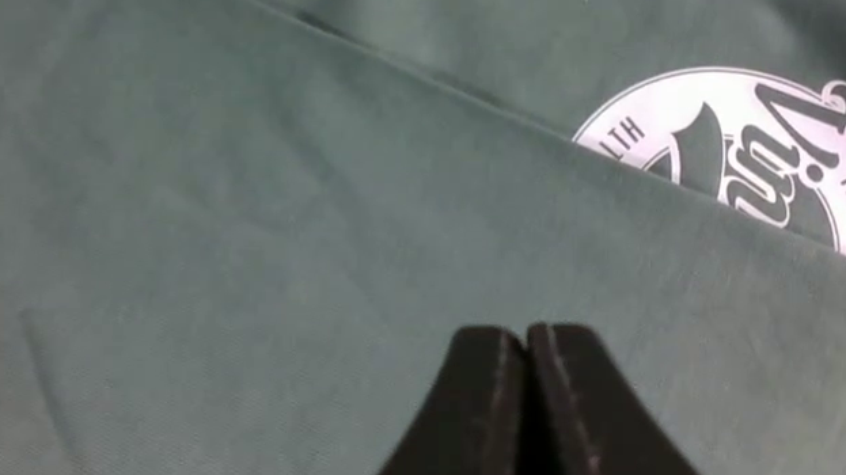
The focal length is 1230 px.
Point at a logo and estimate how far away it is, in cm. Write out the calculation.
Position in the image: (759, 140)
Edges: (743, 212), (797, 83)
Size in the image = sqrt((797 - 743)^2 + (212 - 83)^2) = 140 px
Physical size ≈ 3.3 cm
Distance = focal length * physical size / size in the image = 1230 * 3.3 / 140 = 29.0 cm
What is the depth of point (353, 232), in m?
0.266
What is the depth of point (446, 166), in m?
0.272
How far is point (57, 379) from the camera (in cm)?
25.1
